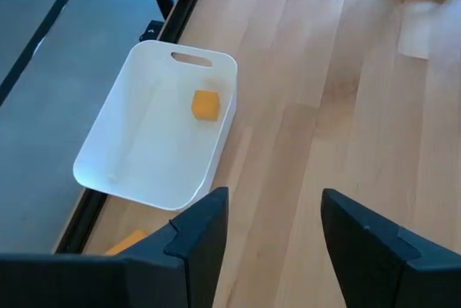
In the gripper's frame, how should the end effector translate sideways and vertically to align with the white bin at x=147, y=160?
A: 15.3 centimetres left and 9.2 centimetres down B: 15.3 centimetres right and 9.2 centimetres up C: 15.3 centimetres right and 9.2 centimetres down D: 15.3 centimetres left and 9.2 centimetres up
A

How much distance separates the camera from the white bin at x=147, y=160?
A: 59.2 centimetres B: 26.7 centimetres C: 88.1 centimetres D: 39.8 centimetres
D

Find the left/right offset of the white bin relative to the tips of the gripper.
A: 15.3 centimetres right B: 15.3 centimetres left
B

